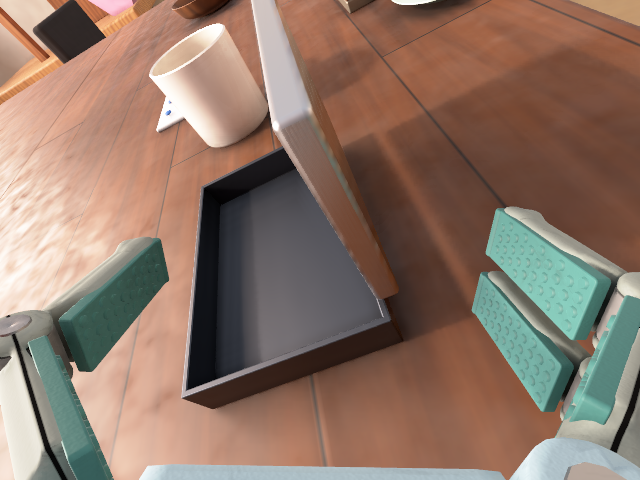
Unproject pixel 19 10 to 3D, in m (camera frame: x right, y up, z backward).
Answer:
(-4.121, 3.147, -4.673)

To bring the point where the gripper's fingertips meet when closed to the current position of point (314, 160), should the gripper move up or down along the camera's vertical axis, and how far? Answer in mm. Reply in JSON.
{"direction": "up", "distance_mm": 32}

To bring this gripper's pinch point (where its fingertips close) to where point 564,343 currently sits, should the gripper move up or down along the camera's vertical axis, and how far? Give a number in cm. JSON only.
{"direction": "down", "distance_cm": 2.1}

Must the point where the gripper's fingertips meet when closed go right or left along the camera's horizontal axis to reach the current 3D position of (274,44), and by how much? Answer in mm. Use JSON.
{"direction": "left", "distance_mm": 19}

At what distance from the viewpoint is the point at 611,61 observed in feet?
0.836

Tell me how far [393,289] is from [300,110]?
4.07 inches

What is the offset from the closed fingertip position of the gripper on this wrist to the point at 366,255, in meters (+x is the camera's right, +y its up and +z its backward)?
(0.018, 0.001, -0.014)

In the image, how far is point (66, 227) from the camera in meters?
0.476

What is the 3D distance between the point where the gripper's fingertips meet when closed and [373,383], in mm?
97

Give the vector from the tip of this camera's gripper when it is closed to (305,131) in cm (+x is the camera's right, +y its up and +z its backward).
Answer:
(-0.5, 3.9, 3.3)

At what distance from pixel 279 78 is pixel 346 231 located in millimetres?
58

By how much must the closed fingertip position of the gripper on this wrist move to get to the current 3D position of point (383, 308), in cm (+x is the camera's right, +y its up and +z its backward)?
(3.2, -2.8, -4.9)

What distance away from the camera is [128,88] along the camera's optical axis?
795mm

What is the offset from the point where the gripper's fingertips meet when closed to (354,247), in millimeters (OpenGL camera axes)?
(13, 5, -8)

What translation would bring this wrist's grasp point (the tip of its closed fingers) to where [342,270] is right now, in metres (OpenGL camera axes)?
(0.014, -0.014, -0.107)

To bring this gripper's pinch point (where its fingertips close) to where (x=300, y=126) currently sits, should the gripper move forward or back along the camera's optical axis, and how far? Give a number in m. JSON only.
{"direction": "back", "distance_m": 0.034}

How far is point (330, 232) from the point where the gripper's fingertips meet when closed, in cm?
13.3

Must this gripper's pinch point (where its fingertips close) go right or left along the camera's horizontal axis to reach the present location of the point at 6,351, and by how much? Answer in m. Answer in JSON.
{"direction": "left", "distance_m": 0.070}

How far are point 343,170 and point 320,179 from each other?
0.039 ft

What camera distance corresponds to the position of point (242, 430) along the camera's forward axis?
0.203m
